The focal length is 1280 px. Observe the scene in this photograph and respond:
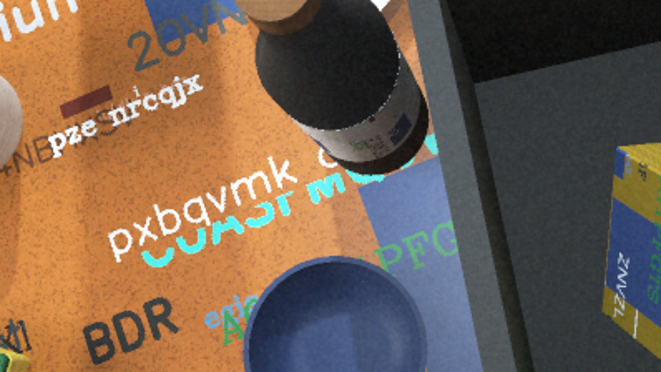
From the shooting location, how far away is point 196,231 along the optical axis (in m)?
0.69

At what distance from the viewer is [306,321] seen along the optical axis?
2.187 ft

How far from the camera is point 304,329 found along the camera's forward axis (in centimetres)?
66.6

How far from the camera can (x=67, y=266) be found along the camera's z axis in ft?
2.30

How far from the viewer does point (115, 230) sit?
0.70 meters

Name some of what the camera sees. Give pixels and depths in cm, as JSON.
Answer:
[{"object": "bottle", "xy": [331, 62], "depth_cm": 51.2}, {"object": "bowl", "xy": [334, 349], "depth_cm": 66.2}]

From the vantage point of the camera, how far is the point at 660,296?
473mm
